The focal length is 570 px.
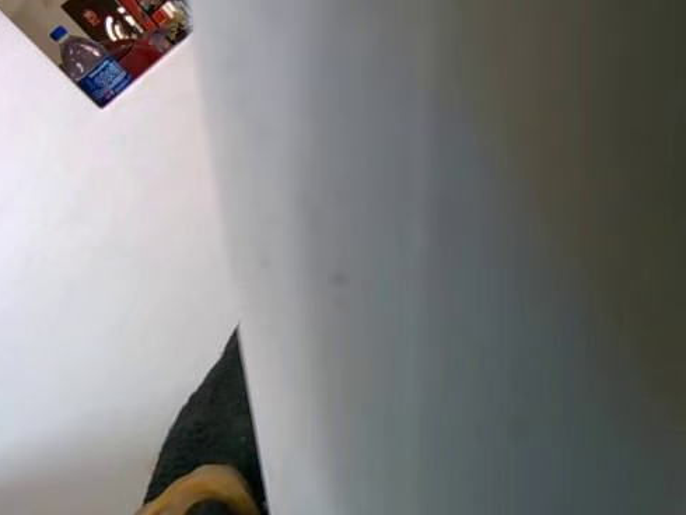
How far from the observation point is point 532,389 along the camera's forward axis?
1.86 inches

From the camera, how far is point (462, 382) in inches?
1.89

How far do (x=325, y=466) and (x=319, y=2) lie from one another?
43mm

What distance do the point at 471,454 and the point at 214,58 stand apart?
0.042 metres

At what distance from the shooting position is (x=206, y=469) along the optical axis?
0.065m

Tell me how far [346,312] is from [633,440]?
0.027 m

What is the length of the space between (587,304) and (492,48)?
0.067 feet

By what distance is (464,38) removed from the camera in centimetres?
3.9

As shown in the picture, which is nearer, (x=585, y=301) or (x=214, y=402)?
(x=585, y=301)

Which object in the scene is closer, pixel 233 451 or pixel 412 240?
pixel 412 240

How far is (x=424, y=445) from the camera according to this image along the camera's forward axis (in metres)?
0.051

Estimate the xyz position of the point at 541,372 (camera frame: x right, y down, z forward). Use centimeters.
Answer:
(1.6, 1.0, 4.6)

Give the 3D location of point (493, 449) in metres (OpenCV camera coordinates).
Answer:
(0.013, 0.017, 0.050)

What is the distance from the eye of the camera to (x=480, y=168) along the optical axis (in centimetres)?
4.1

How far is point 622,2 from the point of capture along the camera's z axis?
0.035 m

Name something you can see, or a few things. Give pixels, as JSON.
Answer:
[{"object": "blue-labelled bottle", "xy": [90, 70]}]

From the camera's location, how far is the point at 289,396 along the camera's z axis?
58 mm
